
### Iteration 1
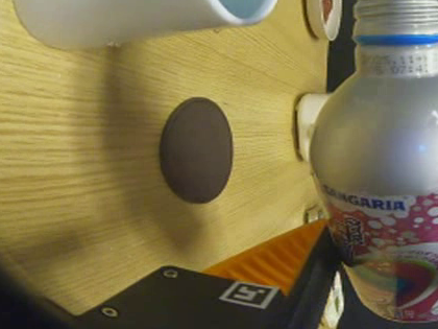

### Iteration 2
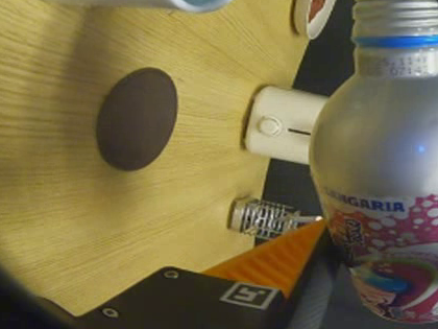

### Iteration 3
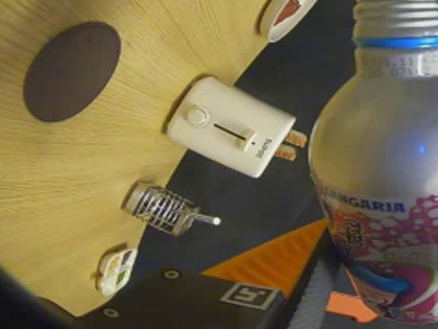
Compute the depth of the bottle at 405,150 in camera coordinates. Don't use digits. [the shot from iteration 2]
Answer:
eight centimetres
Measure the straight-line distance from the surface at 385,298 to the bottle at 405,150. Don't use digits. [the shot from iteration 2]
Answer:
eight centimetres
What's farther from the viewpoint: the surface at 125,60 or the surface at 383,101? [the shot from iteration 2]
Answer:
the surface at 125,60
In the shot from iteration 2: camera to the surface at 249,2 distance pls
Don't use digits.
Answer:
thirty-five centimetres
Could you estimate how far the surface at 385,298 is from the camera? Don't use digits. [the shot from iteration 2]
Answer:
twelve centimetres
